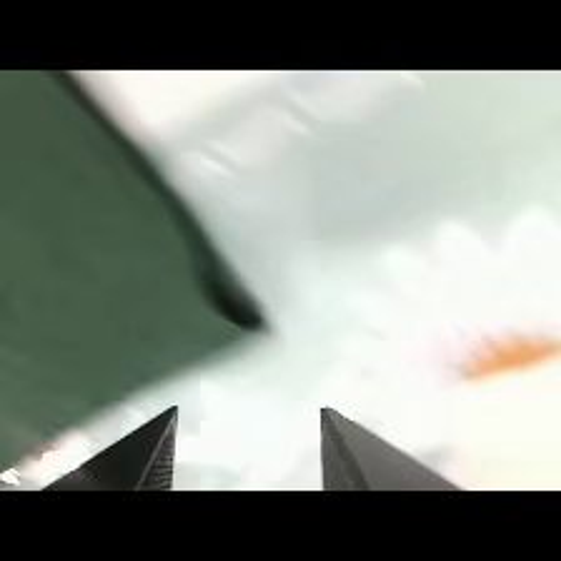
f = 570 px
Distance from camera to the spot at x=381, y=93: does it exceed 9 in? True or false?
False.
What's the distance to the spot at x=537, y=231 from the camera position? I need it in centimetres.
17 cm.
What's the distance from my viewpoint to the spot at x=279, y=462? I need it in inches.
12 in.
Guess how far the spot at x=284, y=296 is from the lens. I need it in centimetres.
23 cm.
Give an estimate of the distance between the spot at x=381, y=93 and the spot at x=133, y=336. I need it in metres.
0.18 m.
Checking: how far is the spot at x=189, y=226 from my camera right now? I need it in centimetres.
24 cm.
